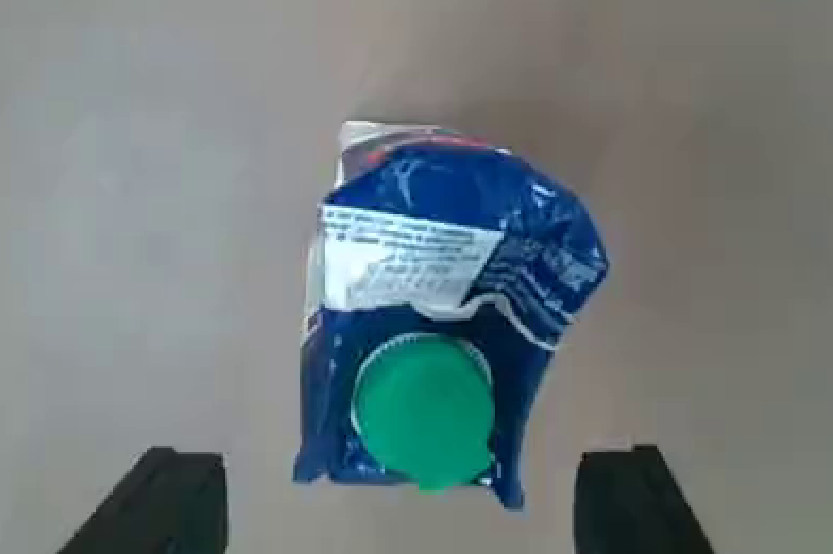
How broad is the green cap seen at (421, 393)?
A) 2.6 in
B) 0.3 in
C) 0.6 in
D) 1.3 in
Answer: D
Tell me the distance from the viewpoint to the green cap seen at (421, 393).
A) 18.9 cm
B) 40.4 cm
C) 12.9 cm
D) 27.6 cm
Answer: A
